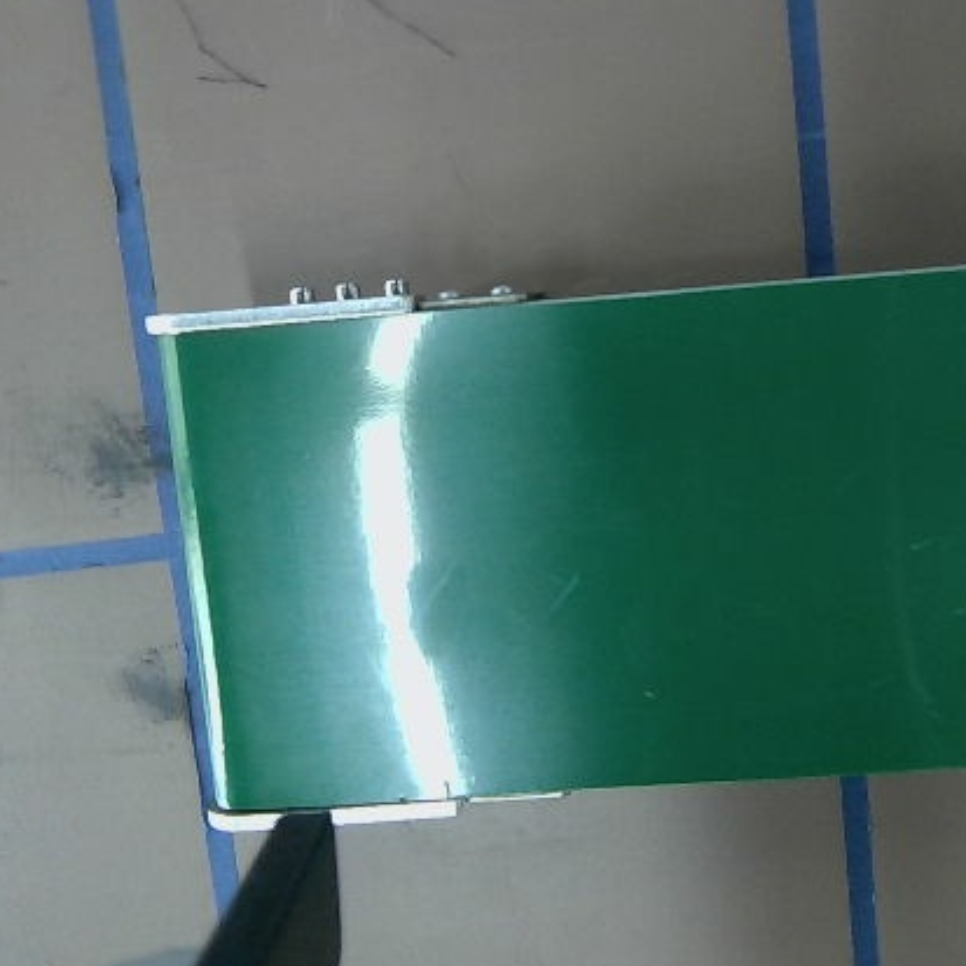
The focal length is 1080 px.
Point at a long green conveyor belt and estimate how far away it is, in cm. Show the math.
Location: (768, 532)
Endpoints: (738, 288), (776, 776)
Apparent size = sqrt((776 - 738)^2 + (776 - 288)^2) = 489 px
True size: about 14.8 cm
Depth = focal length * true size / apparent size = 1080 * 14.8 / 489 = 32.7 cm
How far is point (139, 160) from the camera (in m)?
0.384
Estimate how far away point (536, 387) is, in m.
0.321
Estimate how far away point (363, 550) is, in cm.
32.7
